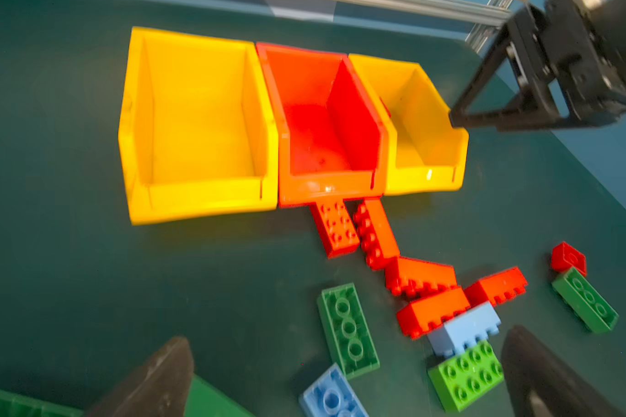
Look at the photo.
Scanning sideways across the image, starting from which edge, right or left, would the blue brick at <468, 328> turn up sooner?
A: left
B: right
B
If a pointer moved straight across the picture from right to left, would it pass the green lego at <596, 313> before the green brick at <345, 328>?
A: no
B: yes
B
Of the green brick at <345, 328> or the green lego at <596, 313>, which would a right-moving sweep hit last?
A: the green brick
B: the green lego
B
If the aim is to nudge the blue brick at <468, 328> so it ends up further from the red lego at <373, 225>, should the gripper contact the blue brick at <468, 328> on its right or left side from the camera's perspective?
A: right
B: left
B
